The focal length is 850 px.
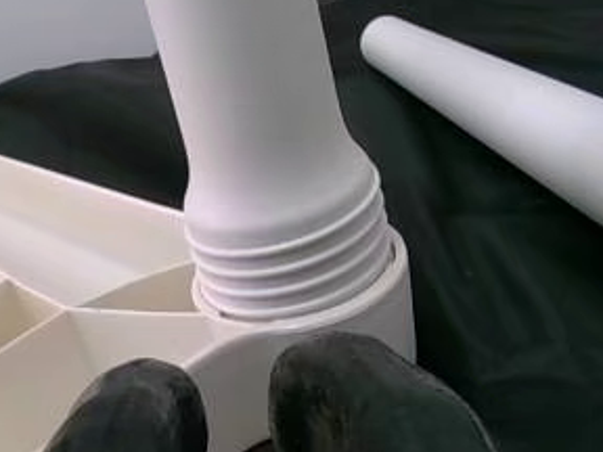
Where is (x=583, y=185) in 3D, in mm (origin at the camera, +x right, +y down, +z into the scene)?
(85, -12, 280)

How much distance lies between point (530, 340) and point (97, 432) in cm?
20.3

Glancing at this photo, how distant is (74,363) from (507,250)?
0.156 meters

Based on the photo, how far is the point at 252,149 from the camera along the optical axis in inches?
7.72

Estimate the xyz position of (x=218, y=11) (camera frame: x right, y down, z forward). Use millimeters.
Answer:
(-18, -45, 182)

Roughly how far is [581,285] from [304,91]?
0.130 meters

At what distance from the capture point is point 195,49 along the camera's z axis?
0.614ft

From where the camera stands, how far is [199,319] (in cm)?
21.8

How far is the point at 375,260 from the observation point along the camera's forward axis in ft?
0.705

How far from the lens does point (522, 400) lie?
0.234m

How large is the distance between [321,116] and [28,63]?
402mm

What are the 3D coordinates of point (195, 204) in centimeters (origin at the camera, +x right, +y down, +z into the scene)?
(-2.6, -0.5, 20.9)

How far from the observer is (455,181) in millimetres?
355

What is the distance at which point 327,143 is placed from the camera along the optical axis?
0.204m

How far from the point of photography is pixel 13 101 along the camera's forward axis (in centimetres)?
56.9

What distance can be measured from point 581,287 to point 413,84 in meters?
0.168

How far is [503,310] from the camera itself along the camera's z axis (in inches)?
10.77

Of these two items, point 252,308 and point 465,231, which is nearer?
point 252,308

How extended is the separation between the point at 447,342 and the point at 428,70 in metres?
0.171
